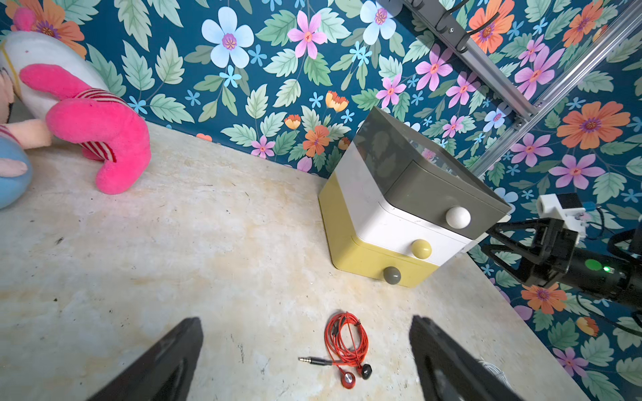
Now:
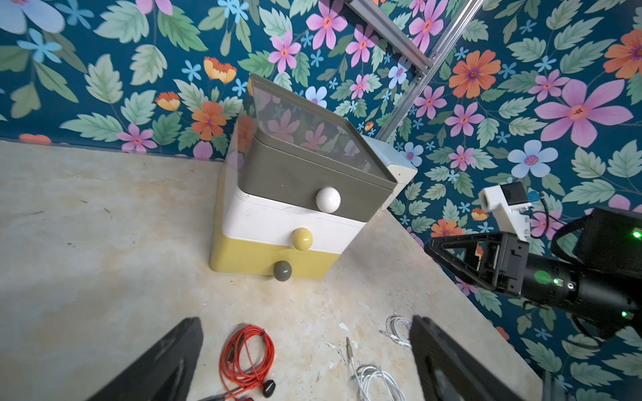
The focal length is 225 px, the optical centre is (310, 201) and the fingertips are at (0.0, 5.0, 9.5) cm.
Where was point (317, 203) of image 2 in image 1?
[447, 219]
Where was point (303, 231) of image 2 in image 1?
[423, 242]
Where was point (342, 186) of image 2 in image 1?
[470, 208]
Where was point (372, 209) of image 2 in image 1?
[480, 233]
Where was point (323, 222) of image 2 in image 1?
[441, 236]
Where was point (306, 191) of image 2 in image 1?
[440, 208]
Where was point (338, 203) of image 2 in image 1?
[468, 221]
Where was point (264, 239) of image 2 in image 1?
[387, 245]
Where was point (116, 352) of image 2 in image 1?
[256, 295]
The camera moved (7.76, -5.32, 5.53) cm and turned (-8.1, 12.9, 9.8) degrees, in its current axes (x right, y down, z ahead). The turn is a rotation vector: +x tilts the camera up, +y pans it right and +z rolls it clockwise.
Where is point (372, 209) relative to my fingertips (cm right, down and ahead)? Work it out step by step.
In image 1: (480, 233)
Lens distortion: small
Corrected for the turn = (480, 233) rotated by (8.1, -12.9, -9.8) degrees = (411, 177)
Parallax in x = 411 - 372 = 39 px
Pixels from centre = 411 - 310 = 101 px
Depth = (focal length · move right - pixels from centre · move ahead) / parallax = (225 · 7.76 - 101 · 5.53) / 39 = (1746 - 558.53) / 39 = 1187.47 / 39 = 30.4 cm
Right of the camera = (x - centre x) · depth / focal length = (372 - 310) · 30.4 / 225 = 8.4 cm
Down from the camera = (y - centre y) · depth / focal length = (209 - 201) · 30.4 / 225 = 1.1 cm
From the fingertips = (right, down, depth) - fingertips = (8.4, 1.1, 30.4) - (0.0, 5.0, 9.5) = (8.4, -3.9, 20.9) cm
Between the fingers? no
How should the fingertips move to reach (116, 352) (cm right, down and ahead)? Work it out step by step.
In image 1: (256, 295)
Lens distortion: small
Corrected for the turn = (256, 295) rotated by (8.1, -12.9, -9.8) degrees = (218, 277)
Parallax in x = 218 - 116 = 102 px
Pixels from centre = 218 - 310 = -92 px
Depth = (focal length · move right - pixels from centre · move ahead) / parallax = (225 · 7.76 - (-92) · 5.53) / 102 = (1746 - (-508.76)) / 102 = 2254.76 / 102 = 22.1 cm
Right of the camera ≈ -19.1 cm
Down from the camera ≈ 14.0 cm
From the fingertips = (right, down, depth) - fingertips = (-19.1, 14.0, 22.1) - (0.0, 5.0, 9.5) = (-19.1, 9.0, 12.6) cm
Between the fingers? no
